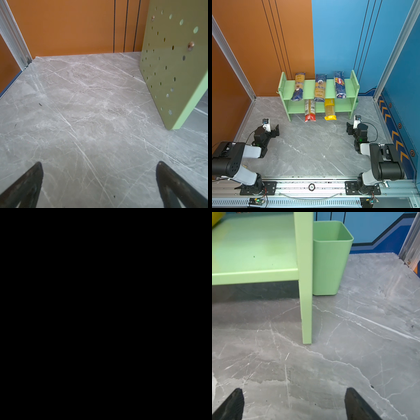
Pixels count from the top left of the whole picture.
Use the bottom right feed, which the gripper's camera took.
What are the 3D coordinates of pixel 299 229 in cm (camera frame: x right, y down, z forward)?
(-1.2, -5.7, 9.7)

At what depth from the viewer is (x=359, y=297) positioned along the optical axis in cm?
29.3

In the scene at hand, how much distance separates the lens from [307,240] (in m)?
0.102

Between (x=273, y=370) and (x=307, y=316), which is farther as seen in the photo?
(x=273, y=370)

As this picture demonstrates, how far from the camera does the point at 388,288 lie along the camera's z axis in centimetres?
31.3

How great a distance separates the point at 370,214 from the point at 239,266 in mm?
387

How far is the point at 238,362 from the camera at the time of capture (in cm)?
18.9

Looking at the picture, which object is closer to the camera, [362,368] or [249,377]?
[249,377]

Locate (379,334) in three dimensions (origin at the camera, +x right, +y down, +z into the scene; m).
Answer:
(0.099, 0.027, 0.238)

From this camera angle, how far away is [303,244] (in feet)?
0.341

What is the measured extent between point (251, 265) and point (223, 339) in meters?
0.154

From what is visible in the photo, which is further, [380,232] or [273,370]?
[380,232]

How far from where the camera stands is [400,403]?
17.7 centimetres

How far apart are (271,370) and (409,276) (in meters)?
0.350

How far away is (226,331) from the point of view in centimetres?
22.1

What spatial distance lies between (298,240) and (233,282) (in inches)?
2.69

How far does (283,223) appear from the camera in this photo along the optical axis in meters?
0.192
